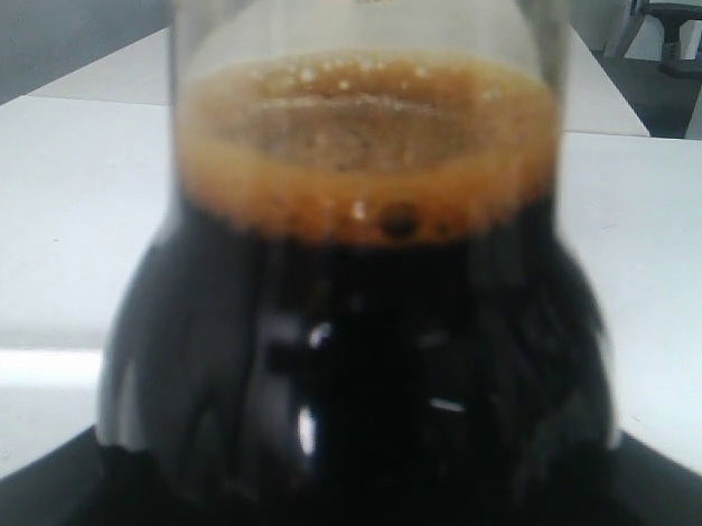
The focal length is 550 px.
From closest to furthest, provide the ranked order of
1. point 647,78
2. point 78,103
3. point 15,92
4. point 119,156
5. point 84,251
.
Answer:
point 84,251 < point 119,156 < point 78,103 < point 15,92 < point 647,78

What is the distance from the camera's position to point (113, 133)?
526 millimetres

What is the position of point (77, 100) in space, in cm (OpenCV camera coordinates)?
(-30.5, -18.2, 61.2)

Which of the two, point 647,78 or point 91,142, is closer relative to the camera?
point 91,142

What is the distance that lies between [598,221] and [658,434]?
177 mm

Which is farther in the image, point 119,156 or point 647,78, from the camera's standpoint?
point 647,78

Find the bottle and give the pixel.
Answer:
[362,330]

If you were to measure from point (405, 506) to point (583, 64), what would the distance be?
2.496 feet

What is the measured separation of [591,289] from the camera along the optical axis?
317 millimetres

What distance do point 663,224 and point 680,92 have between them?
1.137 metres

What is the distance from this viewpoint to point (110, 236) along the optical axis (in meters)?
0.373

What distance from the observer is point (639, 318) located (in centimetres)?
29.5

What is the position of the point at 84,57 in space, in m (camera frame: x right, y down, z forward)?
(-0.584, -0.451, 1.197)

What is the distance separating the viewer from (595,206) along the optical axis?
394 millimetres

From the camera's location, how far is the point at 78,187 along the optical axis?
0.432 meters

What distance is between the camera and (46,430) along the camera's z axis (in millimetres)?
236

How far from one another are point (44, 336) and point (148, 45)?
0.662m

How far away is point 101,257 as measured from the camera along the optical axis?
0.352 metres
